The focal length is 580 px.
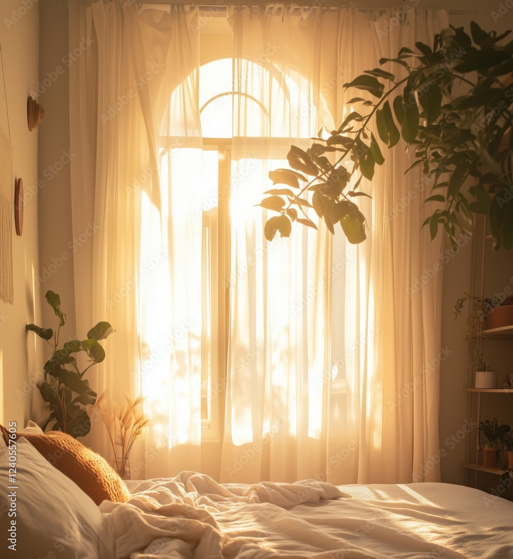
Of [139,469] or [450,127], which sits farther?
[139,469]

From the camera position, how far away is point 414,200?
3.77m

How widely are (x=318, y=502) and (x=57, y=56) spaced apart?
10.4 feet

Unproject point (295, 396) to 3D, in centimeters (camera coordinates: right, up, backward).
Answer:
(24, -74, -363)

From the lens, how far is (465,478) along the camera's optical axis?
3.81m

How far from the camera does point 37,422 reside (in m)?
3.37

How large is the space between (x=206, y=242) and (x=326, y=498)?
6.67 feet

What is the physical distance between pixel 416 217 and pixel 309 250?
734 millimetres

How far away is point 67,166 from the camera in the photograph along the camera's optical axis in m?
3.74

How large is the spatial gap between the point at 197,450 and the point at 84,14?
2.85m

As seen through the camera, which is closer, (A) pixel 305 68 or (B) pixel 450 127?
(B) pixel 450 127

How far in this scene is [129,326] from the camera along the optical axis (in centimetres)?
359

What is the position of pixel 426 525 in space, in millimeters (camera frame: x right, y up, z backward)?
(579, -837, -1961)

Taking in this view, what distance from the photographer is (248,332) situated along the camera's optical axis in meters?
3.66

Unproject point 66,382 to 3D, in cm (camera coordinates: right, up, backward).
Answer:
(-102, -55, -310)

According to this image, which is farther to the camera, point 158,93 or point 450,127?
point 158,93

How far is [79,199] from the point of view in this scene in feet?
11.9

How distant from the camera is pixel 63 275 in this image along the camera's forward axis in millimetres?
3684

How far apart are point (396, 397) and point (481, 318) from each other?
0.75 m

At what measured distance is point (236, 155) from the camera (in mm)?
3738

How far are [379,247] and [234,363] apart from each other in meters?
1.20
